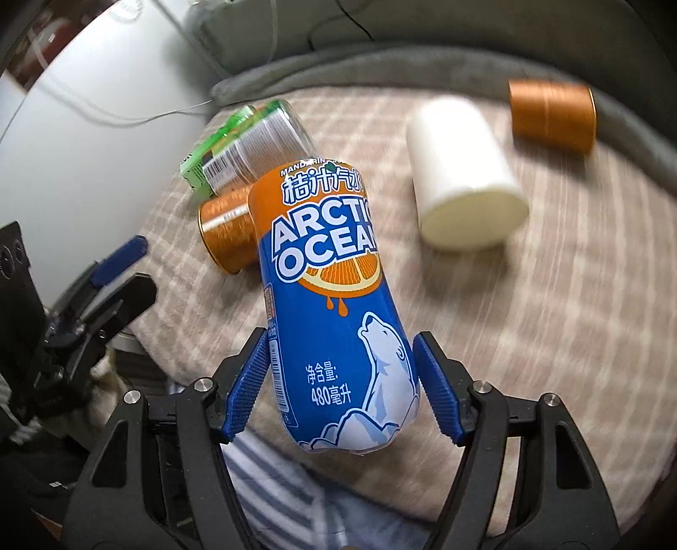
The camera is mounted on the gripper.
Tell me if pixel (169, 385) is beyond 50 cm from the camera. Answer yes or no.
No
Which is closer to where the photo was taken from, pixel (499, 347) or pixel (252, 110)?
Pixel (499, 347)
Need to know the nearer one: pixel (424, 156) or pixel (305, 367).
Pixel (305, 367)
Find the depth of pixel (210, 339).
21.8 cm
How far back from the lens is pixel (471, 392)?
6.9 cm
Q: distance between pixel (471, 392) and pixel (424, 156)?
13.3 cm
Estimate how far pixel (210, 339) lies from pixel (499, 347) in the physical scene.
23.9 cm
